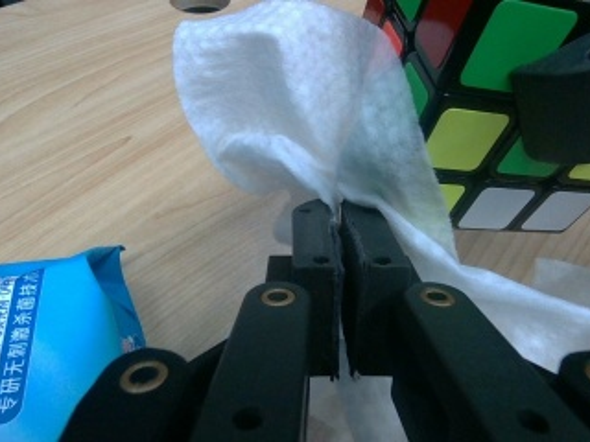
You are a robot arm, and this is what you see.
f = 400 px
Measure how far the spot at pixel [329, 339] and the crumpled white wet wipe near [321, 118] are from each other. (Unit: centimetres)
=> About 5.1 centimetres
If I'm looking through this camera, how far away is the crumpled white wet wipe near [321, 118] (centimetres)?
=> About 9.6 centimetres
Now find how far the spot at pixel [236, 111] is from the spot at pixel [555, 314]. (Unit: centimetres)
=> About 14.4 centimetres
